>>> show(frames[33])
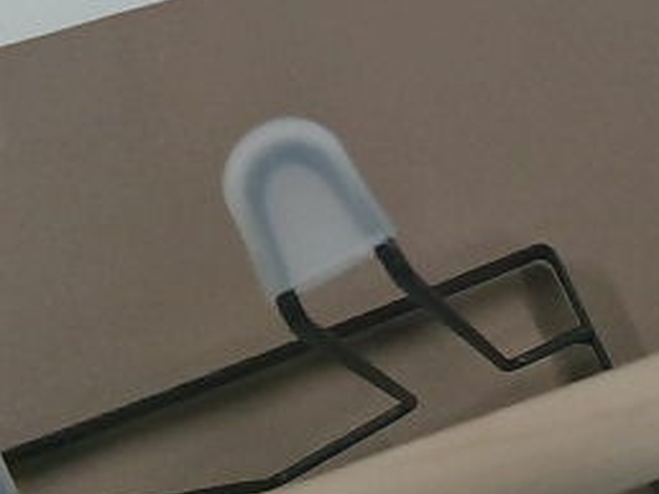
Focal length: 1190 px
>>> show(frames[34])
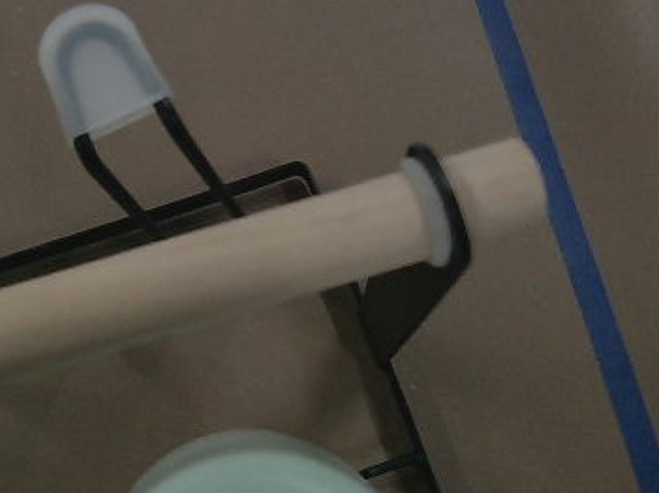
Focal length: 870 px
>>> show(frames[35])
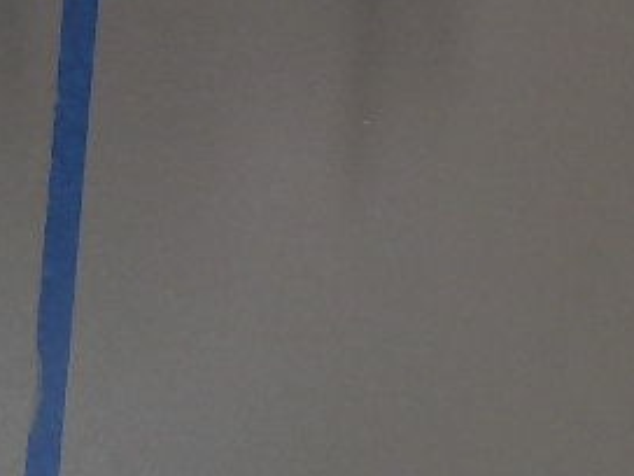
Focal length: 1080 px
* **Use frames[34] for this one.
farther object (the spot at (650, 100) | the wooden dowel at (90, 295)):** The spot at (650, 100)
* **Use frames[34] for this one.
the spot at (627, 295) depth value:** 0.316 m
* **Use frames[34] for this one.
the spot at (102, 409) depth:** 0.298 m
